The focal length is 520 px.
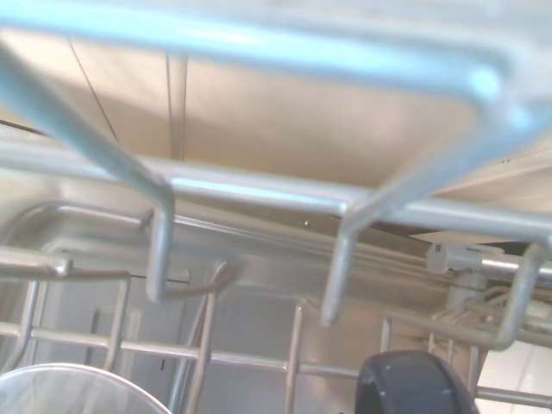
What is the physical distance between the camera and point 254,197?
84mm

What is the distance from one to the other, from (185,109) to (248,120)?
0.047 meters

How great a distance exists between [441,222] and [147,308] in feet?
0.809

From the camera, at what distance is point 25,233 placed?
0.865ft

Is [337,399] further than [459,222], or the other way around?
[337,399]

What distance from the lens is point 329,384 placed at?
493mm

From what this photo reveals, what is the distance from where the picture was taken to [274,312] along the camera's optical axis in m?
0.393

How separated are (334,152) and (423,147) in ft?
0.283

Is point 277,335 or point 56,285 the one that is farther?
point 277,335

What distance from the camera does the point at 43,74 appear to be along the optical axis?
32.7 centimetres

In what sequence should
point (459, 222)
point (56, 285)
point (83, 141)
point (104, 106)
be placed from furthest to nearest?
1. point (104, 106)
2. point (56, 285)
3. point (459, 222)
4. point (83, 141)

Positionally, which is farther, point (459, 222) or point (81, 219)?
point (81, 219)

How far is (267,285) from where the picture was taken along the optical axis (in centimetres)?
37.7

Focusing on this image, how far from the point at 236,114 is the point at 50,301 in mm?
176

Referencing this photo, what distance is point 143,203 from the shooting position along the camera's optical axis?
300 millimetres

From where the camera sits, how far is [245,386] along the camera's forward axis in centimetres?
38.4

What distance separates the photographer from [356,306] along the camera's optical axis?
446mm

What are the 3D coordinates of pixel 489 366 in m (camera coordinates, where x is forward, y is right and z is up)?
(0.422, 0.166, -0.127)

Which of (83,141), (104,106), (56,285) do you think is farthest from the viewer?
(104,106)

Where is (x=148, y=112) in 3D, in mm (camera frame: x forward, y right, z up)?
(375, -97, 70)

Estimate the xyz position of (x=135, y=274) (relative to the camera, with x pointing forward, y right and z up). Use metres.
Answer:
(0.296, -0.084, -0.037)

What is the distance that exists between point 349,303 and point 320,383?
0.332 ft
